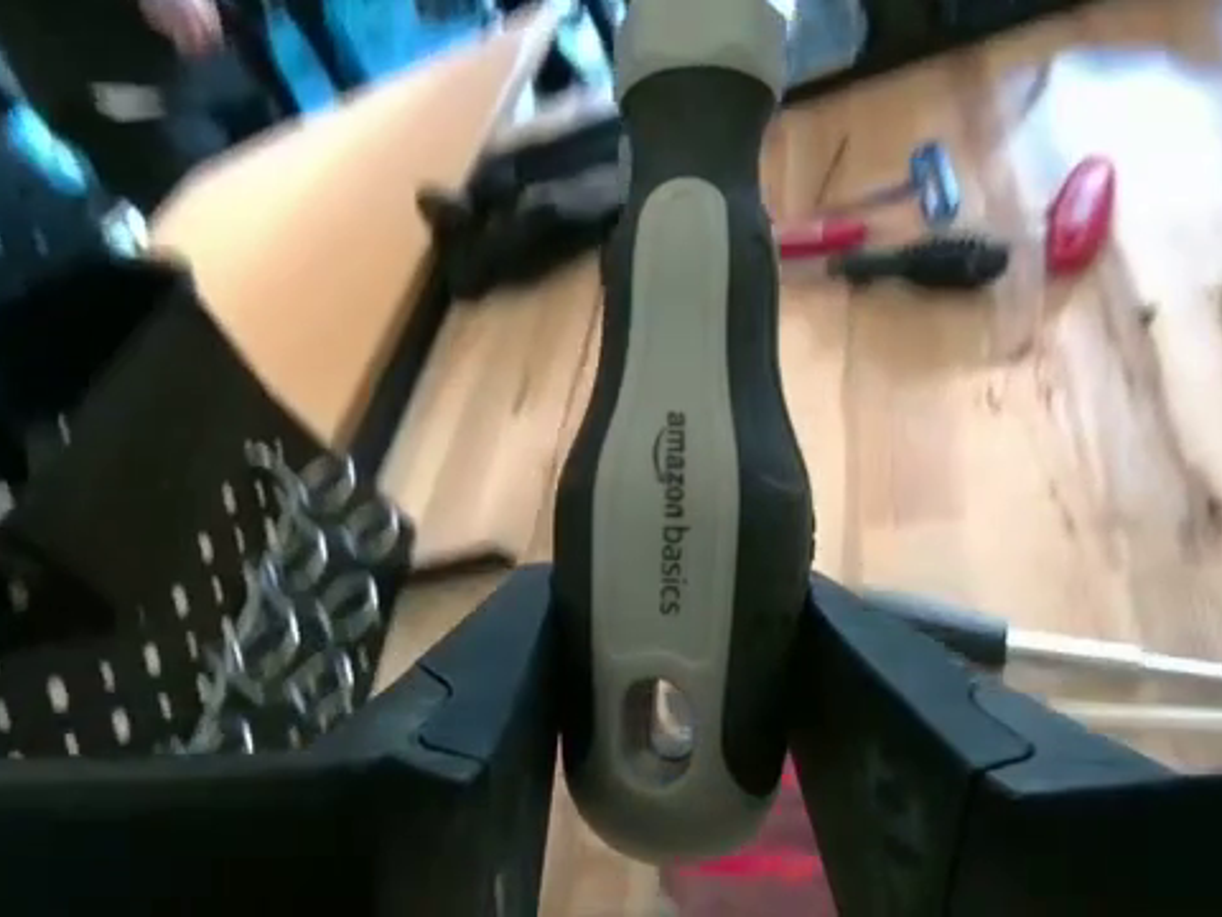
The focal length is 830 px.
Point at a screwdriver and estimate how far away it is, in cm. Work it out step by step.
Location: (683, 492)
Edge pixels: (579, 431), (793, 431)
Apparent span = 793 - 579 = 214 px
Physical span ≈ 2.4 cm
Distance from the camera = focal length · physical span / apparent span = 830 · 2.4 / 214 = 9.3 cm
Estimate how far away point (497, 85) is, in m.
1.010
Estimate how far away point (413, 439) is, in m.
0.584
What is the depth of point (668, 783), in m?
0.090
